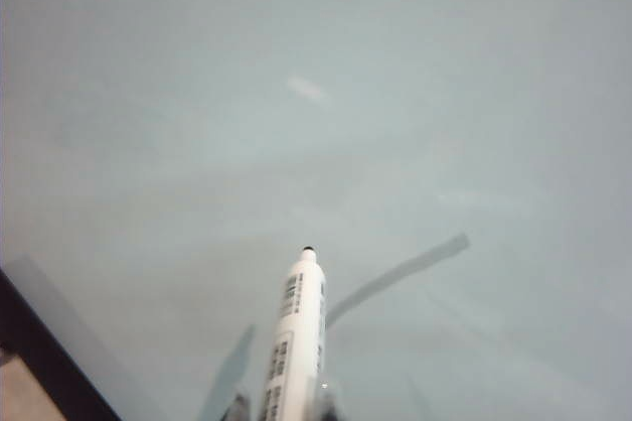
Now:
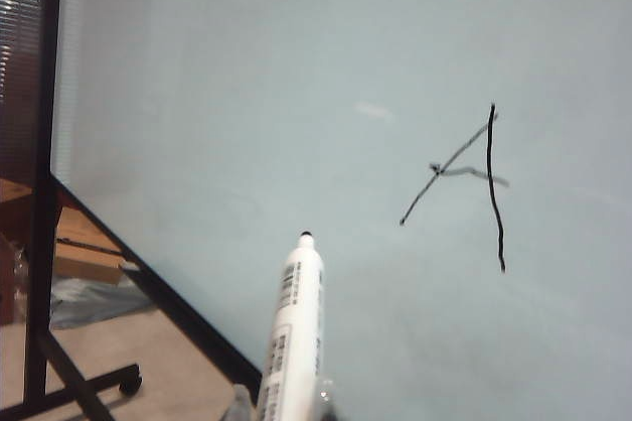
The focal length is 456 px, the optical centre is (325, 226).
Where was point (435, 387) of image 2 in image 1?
out of view
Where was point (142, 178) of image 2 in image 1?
out of view
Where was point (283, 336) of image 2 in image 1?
moved
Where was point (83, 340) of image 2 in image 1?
out of view
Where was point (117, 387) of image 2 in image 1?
out of view
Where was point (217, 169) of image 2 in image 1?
[73, 177]
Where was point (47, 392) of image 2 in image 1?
out of view
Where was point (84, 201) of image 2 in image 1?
out of view
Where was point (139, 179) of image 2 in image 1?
out of view
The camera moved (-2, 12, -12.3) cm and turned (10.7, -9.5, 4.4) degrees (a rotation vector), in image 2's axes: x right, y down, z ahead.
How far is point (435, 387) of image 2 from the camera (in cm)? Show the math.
In image 1: out of view, so can't triangulate
Estimated depth ≈ 38.3 cm
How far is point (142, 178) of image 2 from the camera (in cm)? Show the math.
In image 1: out of view, so can't triangulate
Estimated depth ≈ 68.5 cm
